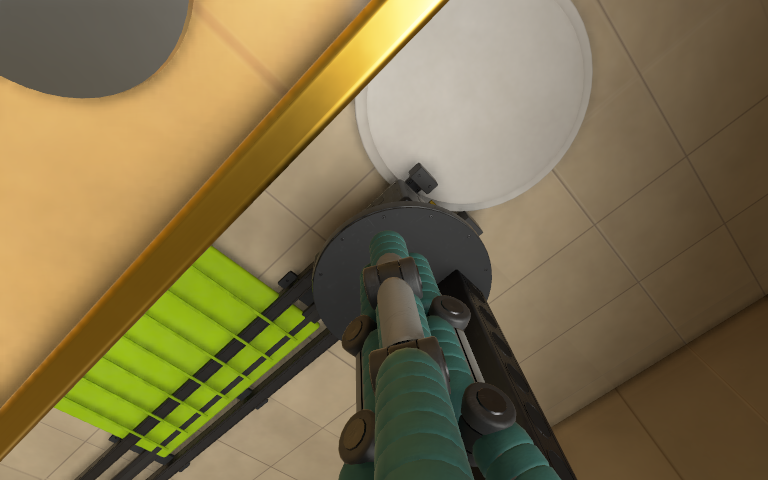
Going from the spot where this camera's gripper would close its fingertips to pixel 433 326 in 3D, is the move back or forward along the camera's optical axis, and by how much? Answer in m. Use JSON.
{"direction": "back", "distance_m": 0.037}

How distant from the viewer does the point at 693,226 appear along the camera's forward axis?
1283mm

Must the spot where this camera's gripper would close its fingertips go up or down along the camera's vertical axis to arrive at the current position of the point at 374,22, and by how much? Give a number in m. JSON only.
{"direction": "up", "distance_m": 0.086}

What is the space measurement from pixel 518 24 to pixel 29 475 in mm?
2228

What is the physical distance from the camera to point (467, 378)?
120 millimetres

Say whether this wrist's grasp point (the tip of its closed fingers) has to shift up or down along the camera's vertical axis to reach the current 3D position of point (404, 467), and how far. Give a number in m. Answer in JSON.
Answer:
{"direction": "down", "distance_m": 0.018}

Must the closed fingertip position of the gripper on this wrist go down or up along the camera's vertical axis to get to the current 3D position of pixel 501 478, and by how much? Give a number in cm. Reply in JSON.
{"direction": "down", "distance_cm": 4.3}

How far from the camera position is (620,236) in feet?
4.190

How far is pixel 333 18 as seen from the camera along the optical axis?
0.148m

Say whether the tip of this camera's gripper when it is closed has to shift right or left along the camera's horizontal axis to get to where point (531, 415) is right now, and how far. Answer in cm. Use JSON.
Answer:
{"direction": "right", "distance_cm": 22.6}

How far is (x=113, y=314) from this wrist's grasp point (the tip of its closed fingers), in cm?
12.4

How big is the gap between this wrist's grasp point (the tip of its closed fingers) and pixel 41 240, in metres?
0.152

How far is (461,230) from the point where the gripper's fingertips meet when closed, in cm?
77.6

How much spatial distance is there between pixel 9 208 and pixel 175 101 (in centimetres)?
8.6

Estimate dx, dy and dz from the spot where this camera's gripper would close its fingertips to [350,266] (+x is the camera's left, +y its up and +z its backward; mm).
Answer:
(81, -46, -776)

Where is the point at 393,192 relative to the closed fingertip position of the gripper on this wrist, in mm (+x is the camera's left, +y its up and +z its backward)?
(-19, 129, -823)

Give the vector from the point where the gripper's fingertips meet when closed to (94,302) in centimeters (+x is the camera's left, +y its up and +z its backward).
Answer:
(14.0, -1.5, -1.9)

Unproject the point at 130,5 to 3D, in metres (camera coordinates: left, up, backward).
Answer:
(0.084, 0.077, -0.137)

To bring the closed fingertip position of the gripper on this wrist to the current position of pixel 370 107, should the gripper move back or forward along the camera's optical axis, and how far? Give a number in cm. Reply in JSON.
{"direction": "forward", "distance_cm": 83.5}

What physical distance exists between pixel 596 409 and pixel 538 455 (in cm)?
180.0
